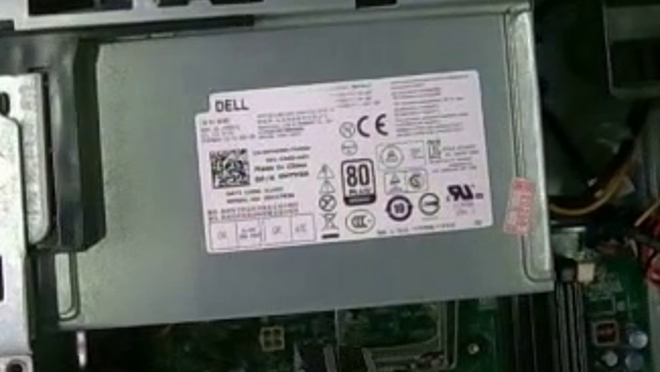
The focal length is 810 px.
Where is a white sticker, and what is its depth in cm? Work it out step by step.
Location: (295, 165)
Endpoints: (200, 174), (485, 148)
Apparent size = √((485 - 200)² + (174 - 148)²) = 286 px
Actual size ≈ 7.7 cm
Depth = focal length · actual size / apparent size = 810 · 7.7 / 286 = 21.8 cm
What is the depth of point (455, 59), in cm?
21.8
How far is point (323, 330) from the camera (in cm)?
34.8
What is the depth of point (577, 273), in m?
0.347
